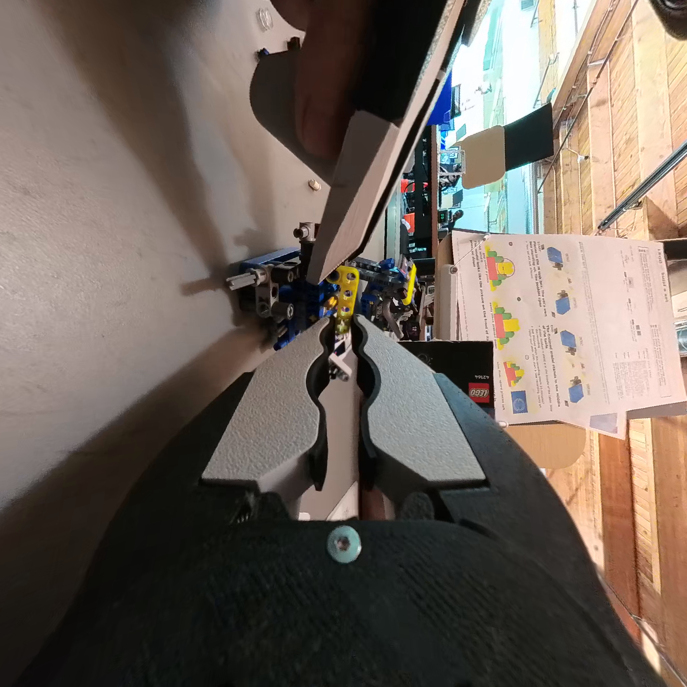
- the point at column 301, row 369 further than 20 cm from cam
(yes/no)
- no
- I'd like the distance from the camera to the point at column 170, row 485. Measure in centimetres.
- Estimated at 6.2 cm.
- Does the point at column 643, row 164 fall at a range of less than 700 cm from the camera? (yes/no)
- yes
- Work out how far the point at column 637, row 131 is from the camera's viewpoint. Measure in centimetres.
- Looks like 403.9 cm.
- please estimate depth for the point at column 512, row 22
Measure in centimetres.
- I'd estimate 467.9 cm.
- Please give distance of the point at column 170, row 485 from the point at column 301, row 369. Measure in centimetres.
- Around 4.6 cm.
